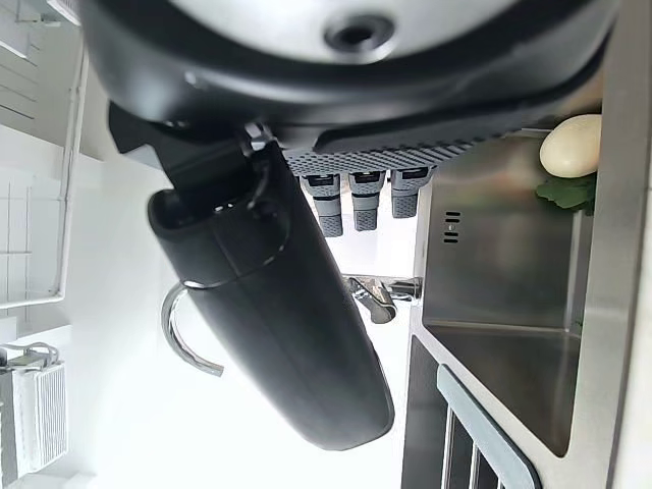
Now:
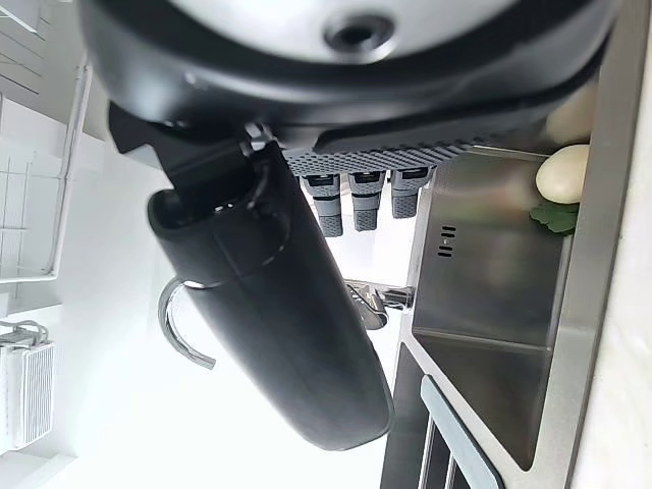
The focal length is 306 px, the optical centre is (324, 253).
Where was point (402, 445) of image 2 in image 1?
[421, 438]
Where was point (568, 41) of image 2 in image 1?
on the gripper
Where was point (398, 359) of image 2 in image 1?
[411, 350]
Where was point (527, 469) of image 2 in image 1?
[562, 455]
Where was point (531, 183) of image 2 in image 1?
[534, 161]
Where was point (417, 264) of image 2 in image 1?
[423, 252]
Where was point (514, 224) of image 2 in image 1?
[520, 205]
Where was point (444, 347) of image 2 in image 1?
[457, 336]
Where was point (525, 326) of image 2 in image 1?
[540, 309]
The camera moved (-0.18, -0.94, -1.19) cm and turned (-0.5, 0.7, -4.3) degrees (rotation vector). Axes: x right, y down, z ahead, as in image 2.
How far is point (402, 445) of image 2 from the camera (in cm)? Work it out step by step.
In image 1: (421, 438)
Lens distortion: small
Corrected for the turn = (421, 438) rotated by (0.5, -0.7, 4.3) degrees = (403, 440)
Disparity in y = 440 - 445 = -5 px, too small to triangulate
Depth: about 49.5 cm
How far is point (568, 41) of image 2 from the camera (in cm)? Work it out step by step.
In image 1: it moves with the camera, so can't triangulate
Depth: about 4.5 cm
